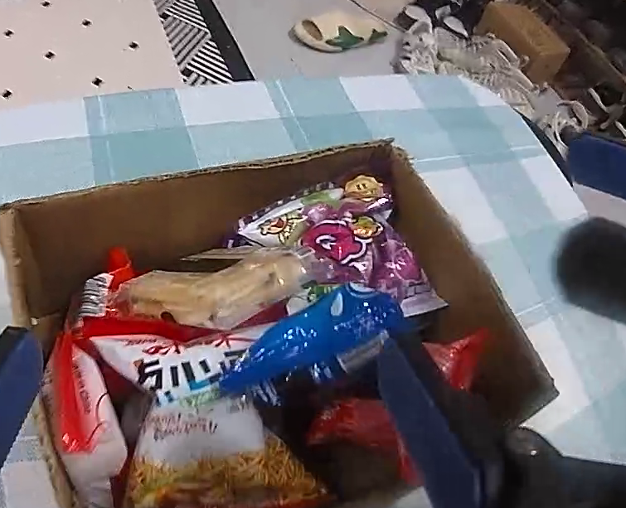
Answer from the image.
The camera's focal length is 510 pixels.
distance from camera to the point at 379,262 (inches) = 9.4
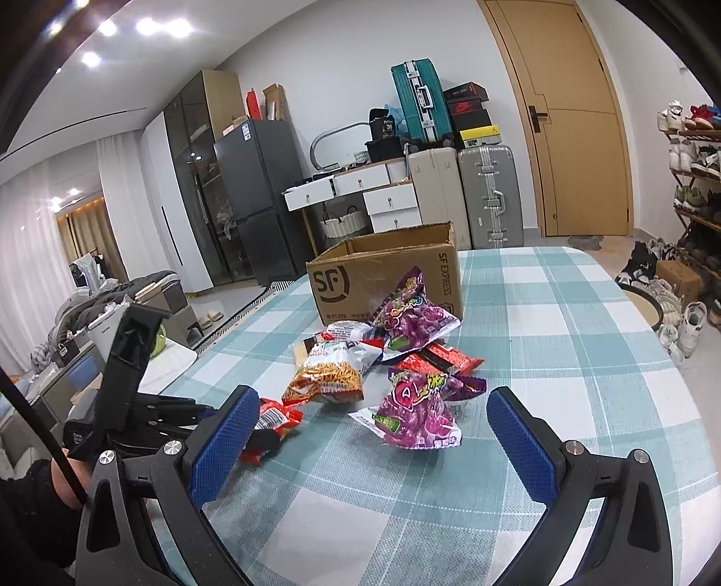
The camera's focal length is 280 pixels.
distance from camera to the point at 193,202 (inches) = 93.7
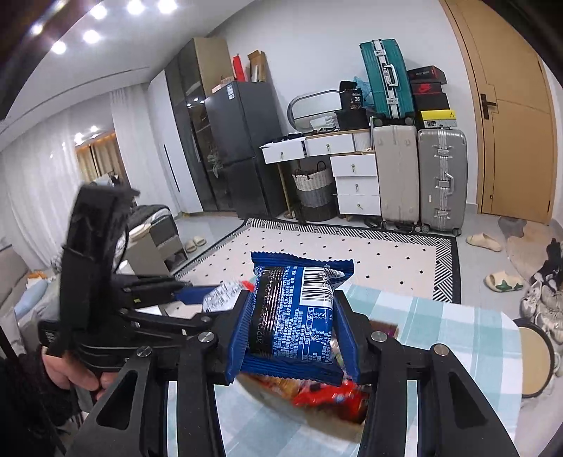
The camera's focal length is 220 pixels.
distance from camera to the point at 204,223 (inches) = 108.9
